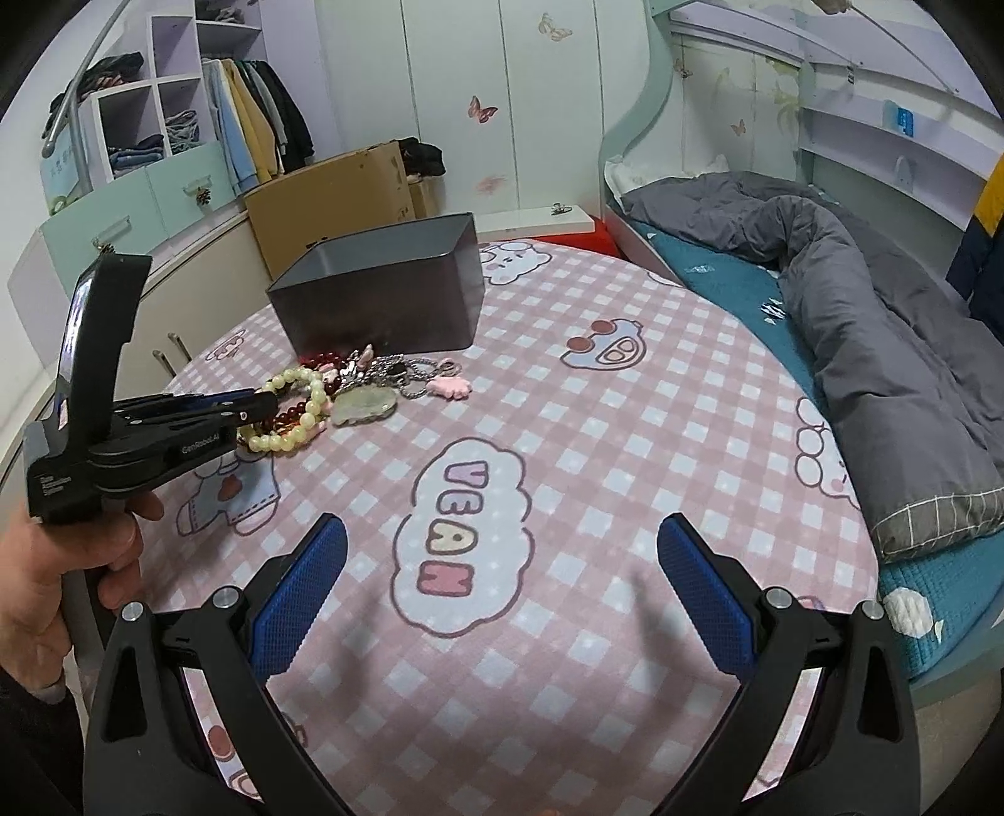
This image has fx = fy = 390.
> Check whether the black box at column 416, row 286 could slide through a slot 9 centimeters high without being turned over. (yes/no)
Yes.
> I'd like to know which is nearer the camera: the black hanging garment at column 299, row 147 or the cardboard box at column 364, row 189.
The nearer one is the cardboard box.
